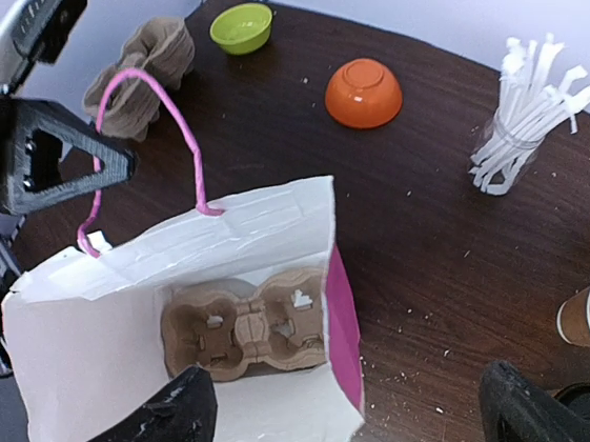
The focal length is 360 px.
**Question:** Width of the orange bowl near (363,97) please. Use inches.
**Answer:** 4.3 in

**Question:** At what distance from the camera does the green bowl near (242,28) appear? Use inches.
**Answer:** 23.8 in

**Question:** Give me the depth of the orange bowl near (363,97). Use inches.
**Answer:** 18.8 in

